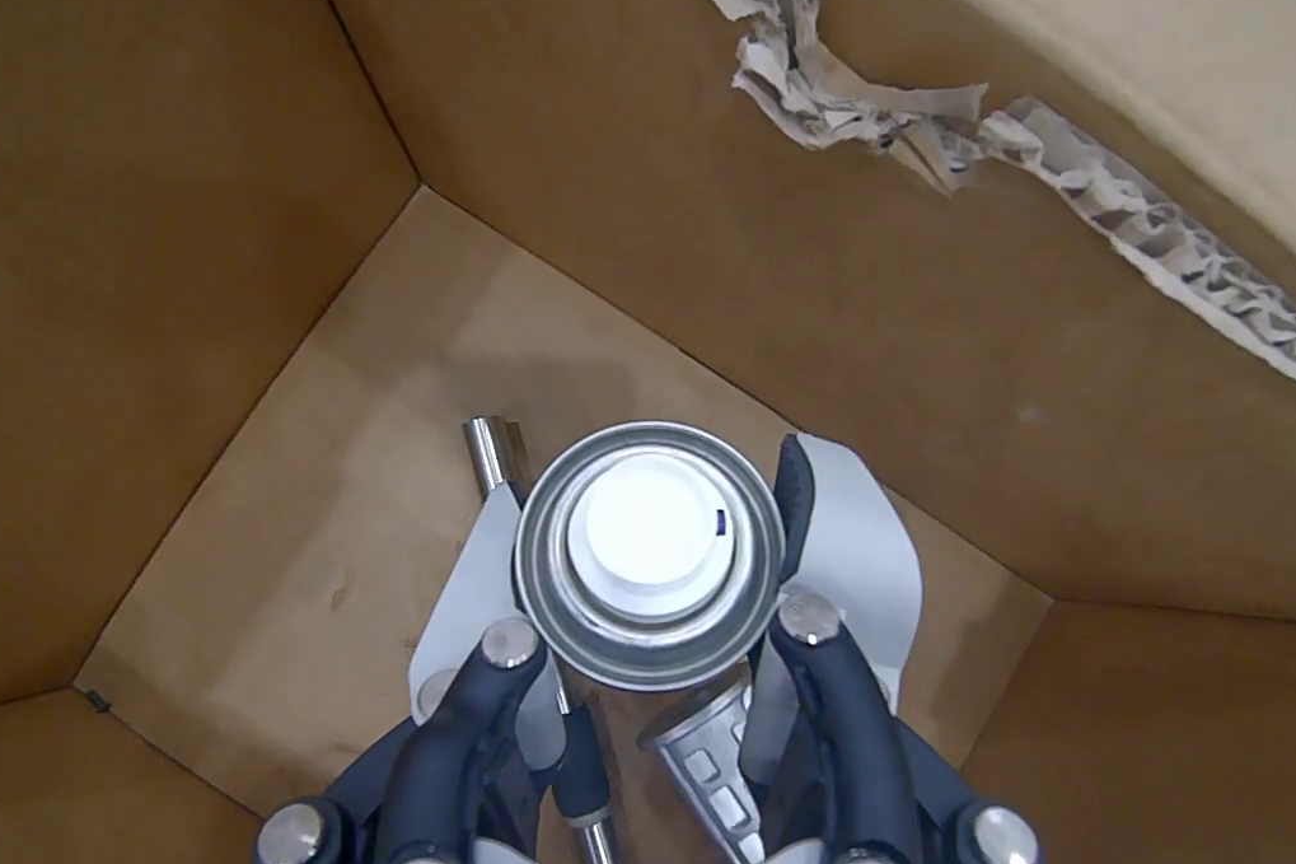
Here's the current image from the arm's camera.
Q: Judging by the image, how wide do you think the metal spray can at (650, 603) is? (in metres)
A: ~0.044 metres
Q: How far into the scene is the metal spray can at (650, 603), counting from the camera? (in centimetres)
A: ~10.2 centimetres
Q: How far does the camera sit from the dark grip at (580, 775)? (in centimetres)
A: ~19.5 centimetres
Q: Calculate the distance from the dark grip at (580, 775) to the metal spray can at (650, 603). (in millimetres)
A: ~121 millimetres
